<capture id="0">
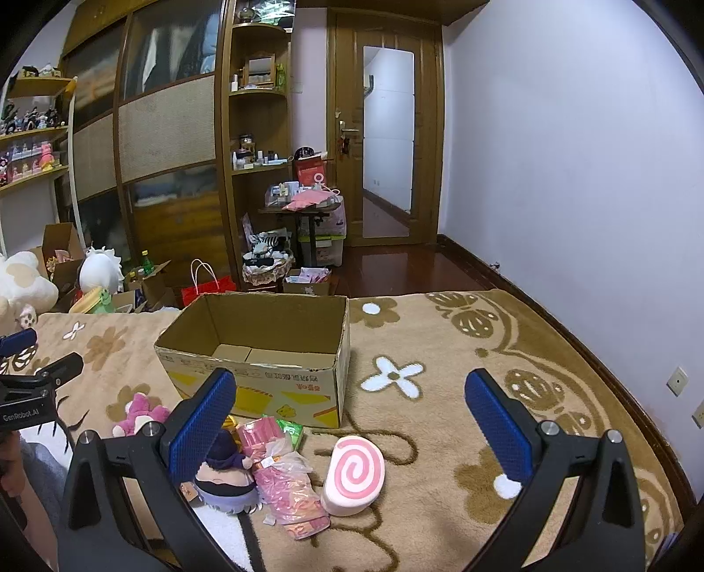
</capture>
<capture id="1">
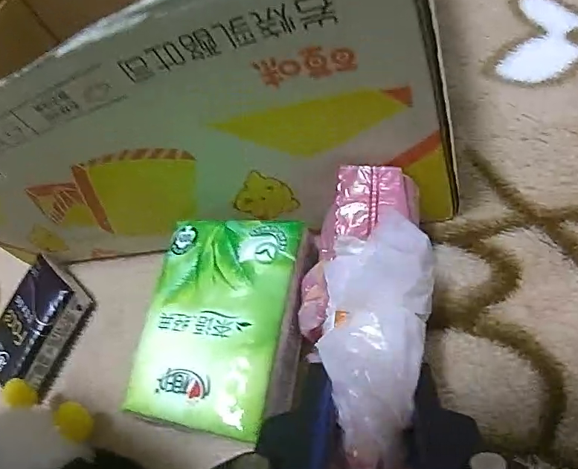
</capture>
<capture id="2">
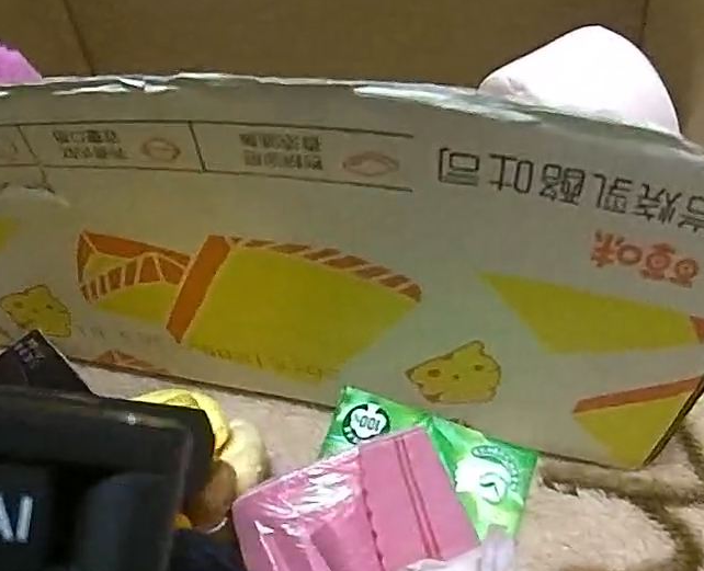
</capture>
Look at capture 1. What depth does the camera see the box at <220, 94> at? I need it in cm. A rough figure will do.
Roughly 11 cm from the viewpoint.
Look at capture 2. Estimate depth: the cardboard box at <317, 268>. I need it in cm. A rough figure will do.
About 15 cm from the camera.
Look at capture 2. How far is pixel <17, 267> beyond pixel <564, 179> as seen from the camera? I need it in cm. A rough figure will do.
Pixel <17, 267> sits 6 cm further back.
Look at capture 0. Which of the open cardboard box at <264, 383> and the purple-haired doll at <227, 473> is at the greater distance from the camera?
That would be the open cardboard box.
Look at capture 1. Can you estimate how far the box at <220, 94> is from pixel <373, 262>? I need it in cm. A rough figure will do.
Estimated: 6 cm.
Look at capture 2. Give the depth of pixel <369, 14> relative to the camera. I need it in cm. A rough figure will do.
25 cm, roughly.
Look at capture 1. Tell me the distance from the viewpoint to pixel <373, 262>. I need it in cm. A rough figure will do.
Maybe 12 cm.
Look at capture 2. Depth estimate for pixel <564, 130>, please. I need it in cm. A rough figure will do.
11 cm.
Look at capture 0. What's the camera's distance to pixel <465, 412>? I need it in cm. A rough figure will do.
The depth is 31 cm.
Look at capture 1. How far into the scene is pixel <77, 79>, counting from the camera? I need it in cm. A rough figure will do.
Pixel <77, 79> sits about 11 cm away.
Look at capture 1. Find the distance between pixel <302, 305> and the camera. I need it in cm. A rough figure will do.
13 cm, roughly.
